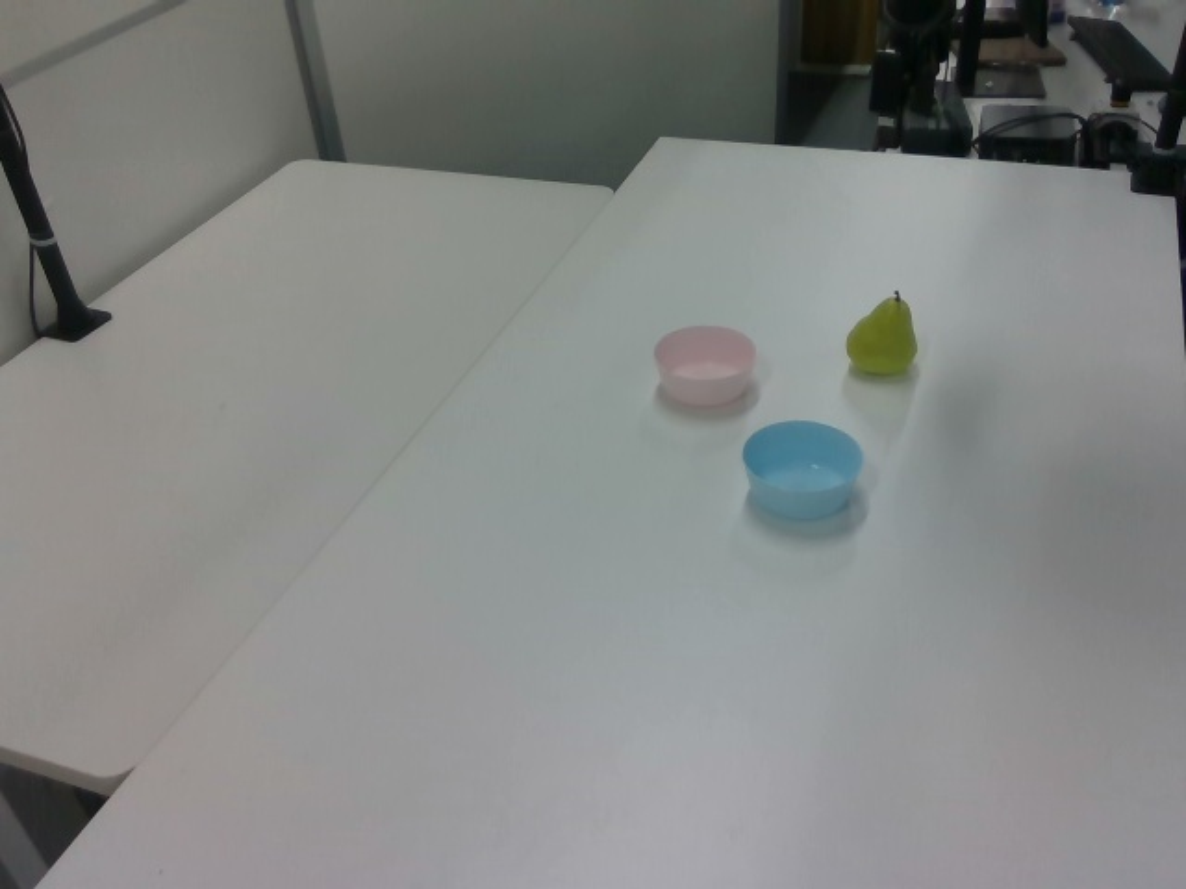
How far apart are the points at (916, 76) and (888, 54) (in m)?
0.049
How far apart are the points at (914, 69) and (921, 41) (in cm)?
3.0
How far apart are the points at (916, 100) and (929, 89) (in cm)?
1.9
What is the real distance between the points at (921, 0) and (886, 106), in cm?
9.7
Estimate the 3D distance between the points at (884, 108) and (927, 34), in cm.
9.3
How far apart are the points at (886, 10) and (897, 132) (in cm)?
11.6
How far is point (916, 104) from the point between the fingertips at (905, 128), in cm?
4.4
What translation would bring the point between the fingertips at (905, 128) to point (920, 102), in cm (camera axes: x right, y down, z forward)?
2.1, -3.3, 2.1
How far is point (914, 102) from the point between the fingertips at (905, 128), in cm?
4.5
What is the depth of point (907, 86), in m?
1.096
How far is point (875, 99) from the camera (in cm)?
108.7
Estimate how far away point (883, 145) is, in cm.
113.1
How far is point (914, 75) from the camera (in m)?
1.093
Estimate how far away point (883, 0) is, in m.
1.072
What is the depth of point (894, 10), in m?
1.065
